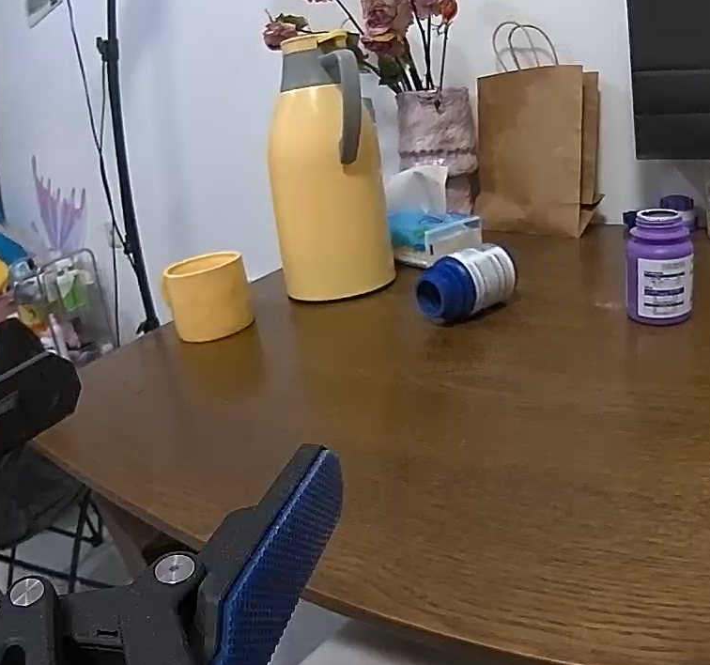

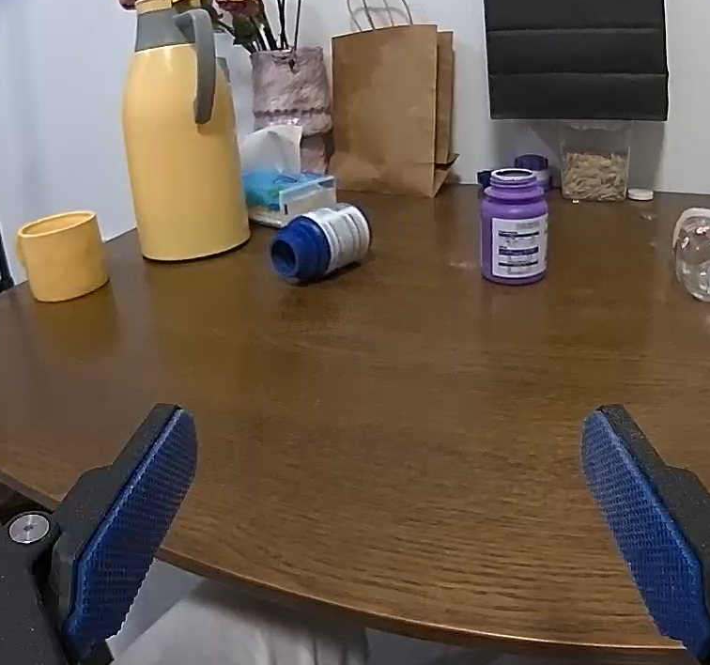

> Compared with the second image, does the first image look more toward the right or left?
left
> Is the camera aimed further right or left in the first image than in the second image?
left
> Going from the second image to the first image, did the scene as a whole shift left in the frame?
no
